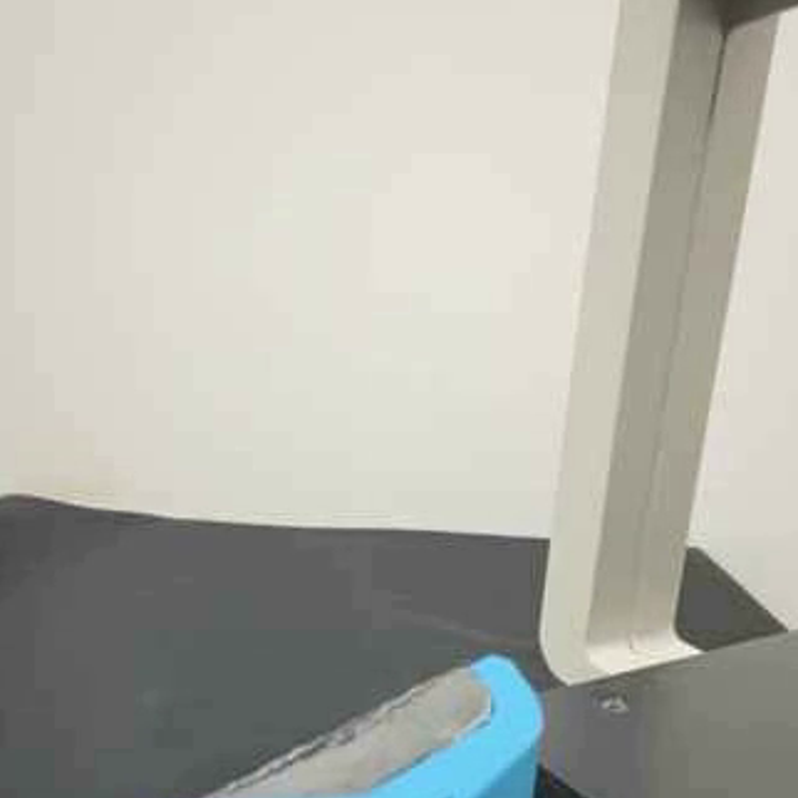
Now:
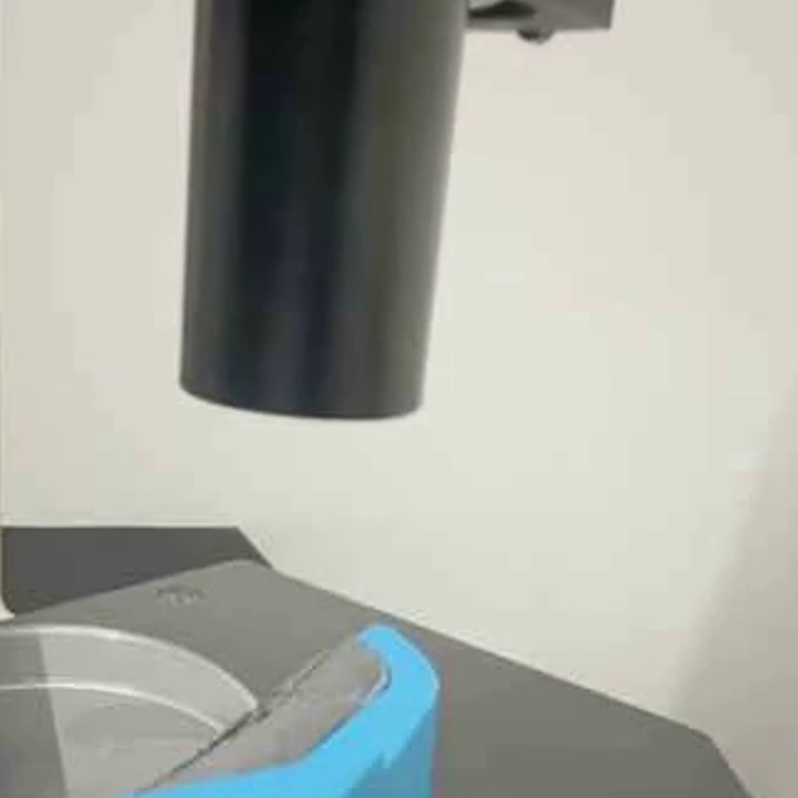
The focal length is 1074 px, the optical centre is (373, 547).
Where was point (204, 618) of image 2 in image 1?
out of view
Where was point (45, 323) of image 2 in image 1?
[541, 353]
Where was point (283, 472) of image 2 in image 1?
[765, 498]
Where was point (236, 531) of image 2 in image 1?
[707, 554]
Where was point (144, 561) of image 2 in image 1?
hidden
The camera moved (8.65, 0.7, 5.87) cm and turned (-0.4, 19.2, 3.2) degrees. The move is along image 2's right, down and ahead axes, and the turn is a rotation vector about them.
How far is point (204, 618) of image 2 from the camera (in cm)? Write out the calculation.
Match in image 1: out of view, so can't triangulate
Depth ≈ 29.9 cm
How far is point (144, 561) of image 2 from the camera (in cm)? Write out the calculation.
Match in image 1: hidden, so can't triangulate
Depth ≈ 88.5 cm
